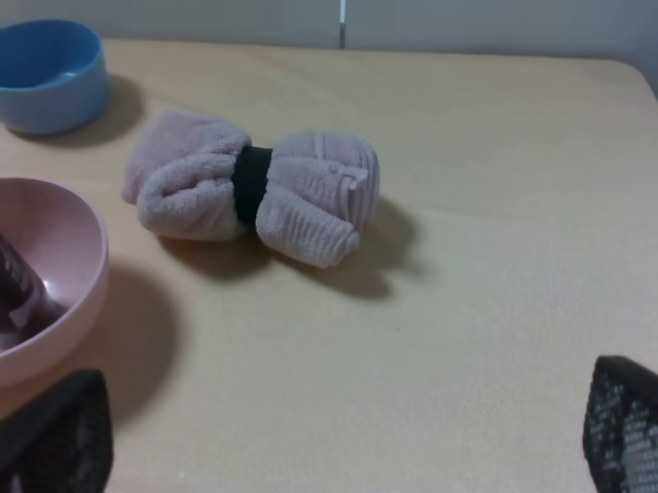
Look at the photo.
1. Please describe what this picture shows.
The picture shows a light-coloured table holding a bundled pale towel with a black band around it, a blue bowl, and a pink bowl containing a dark object, with two dark gripper fingers at the lower edges.
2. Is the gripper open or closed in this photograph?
The gripper is open, with its two fingers set wide apart.
3. How far into the scene is the spot at x=15, y=298, counting from the camera (millimeters)?
Approx. 380 mm
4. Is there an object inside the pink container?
Yes, a dark object is inside the pink container.
